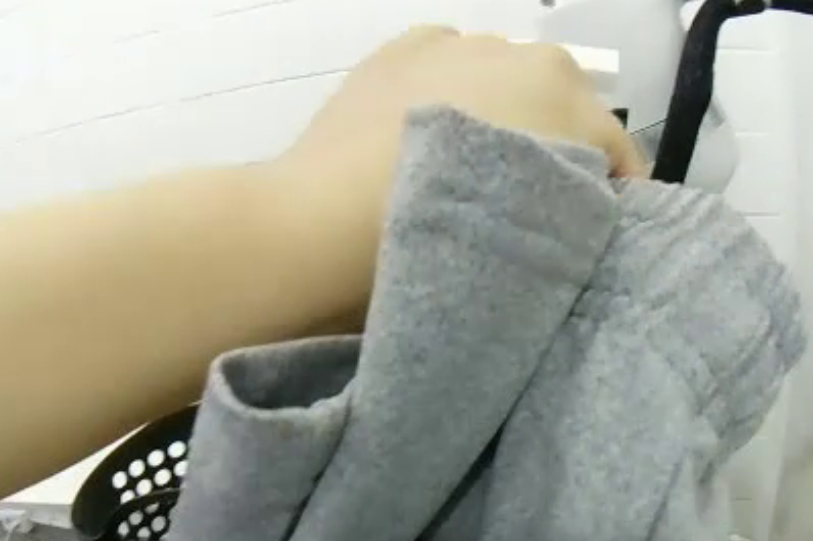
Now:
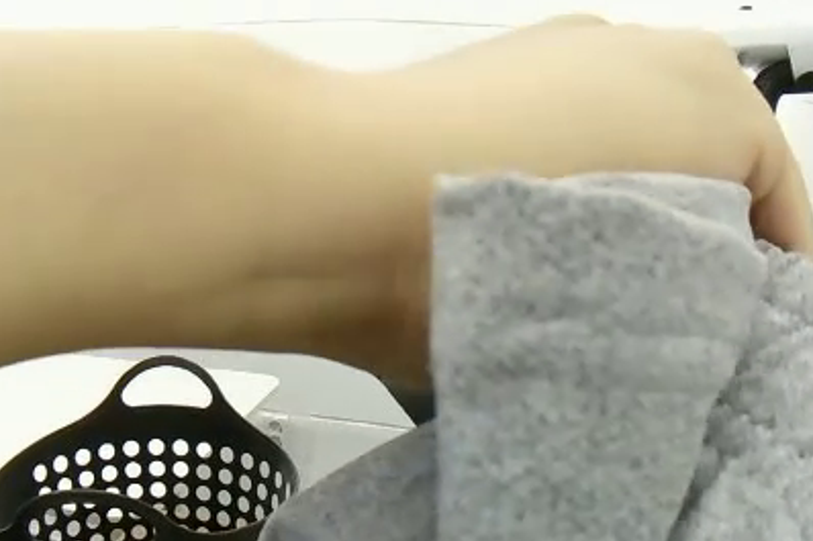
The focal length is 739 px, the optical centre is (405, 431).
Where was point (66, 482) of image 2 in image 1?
[145, 484]
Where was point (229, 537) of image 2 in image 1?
hidden
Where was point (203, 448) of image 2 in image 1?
hidden
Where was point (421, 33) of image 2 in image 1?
out of view
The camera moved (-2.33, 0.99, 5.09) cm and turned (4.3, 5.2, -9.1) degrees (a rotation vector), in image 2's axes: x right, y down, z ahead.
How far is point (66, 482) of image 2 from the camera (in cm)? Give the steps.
Same point in image 1: (145, 484)
Lens distortion: too large to triangulate
Depth by eye ≈ 58.4 cm
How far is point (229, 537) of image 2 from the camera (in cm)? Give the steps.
Same point in image 1: hidden, so can't triangulate
Depth by eye ≈ 46.2 cm
